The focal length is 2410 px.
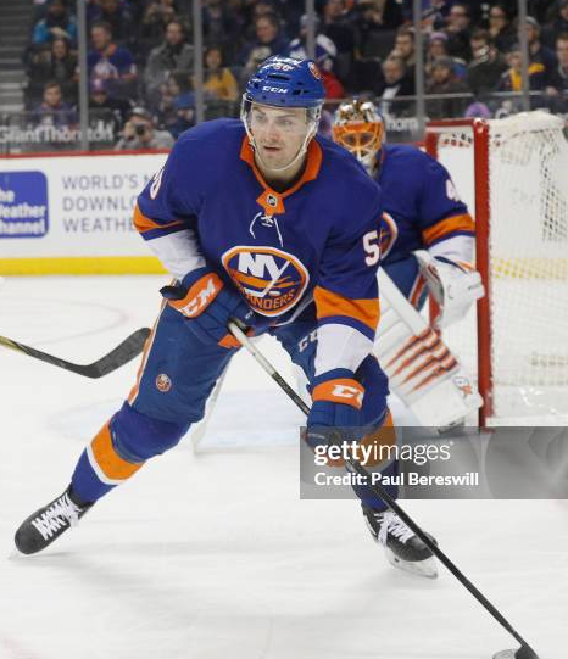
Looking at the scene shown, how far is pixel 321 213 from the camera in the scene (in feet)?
14.3

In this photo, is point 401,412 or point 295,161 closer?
point 295,161

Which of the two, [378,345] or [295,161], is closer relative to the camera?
[295,161]

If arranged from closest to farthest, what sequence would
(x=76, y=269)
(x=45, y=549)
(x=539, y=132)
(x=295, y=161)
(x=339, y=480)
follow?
(x=295, y=161), (x=45, y=549), (x=339, y=480), (x=539, y=132), (x=76, y=269)

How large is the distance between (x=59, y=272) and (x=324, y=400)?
37.7ft

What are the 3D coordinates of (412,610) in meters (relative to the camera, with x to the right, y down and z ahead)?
(0.24, 0.52, 4.43)

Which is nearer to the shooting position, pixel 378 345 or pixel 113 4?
pixel 378 345

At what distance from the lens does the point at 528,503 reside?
5795mm

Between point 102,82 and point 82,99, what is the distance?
1.07 ft

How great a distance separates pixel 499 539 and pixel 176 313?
98 centimetres

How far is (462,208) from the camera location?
6.93 metres

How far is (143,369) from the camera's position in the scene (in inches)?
190

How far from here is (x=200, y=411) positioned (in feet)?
15.9

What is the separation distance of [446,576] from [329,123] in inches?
409

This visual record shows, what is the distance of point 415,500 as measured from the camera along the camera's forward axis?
19.1 feet

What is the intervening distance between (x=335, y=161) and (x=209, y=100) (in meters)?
11.7

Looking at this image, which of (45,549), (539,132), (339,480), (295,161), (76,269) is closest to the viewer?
(295,161)

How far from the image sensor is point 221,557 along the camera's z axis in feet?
16.7

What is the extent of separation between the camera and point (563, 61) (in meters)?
15.3

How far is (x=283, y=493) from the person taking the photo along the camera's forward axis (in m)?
6.03

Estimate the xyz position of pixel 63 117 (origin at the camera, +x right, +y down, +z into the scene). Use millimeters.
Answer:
(-1469, -1416, 16084)

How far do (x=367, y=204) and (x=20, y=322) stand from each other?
7.49m

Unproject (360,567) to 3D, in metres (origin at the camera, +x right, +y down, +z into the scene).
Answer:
(0.16, 0.49, 4.96)
